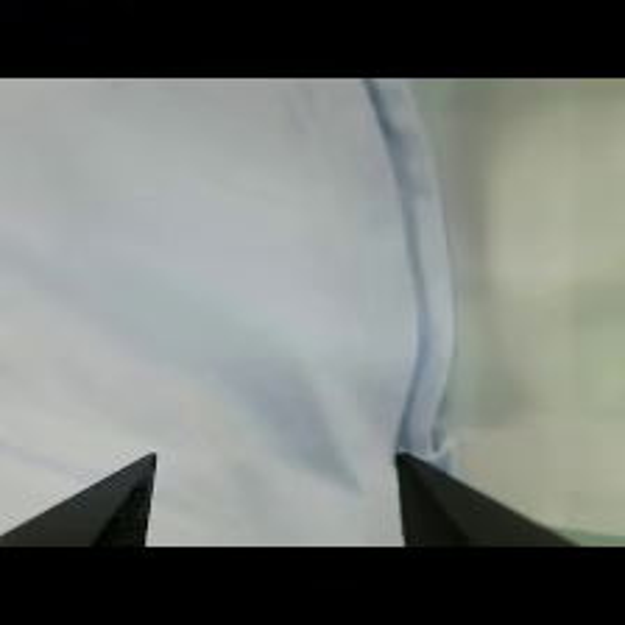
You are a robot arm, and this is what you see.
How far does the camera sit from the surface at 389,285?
18.6 centimeters.
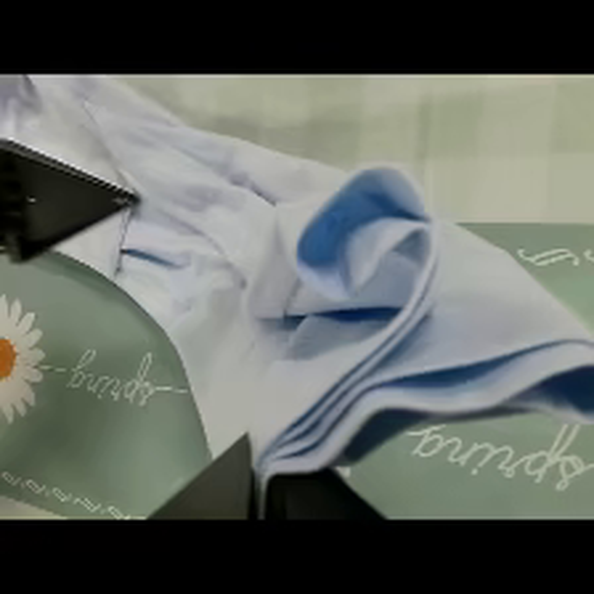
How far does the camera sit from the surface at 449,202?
38.1 centimeters.
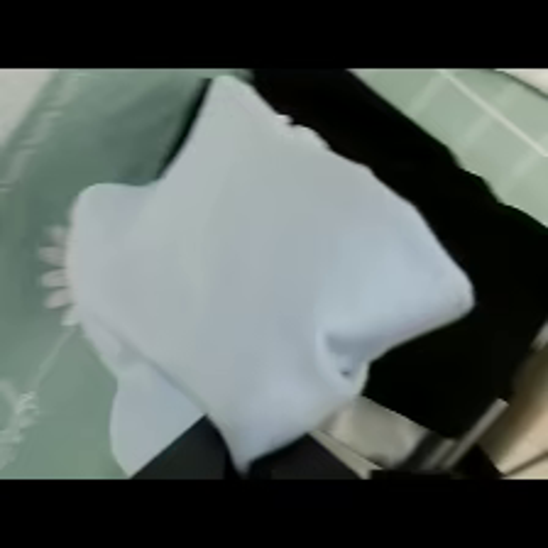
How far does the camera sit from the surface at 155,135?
46.7 centimeters.
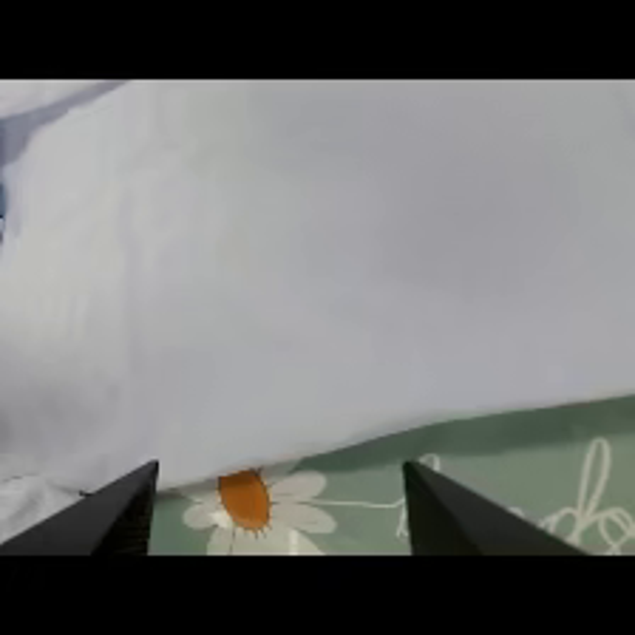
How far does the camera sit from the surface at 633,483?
21.3 centimeters.
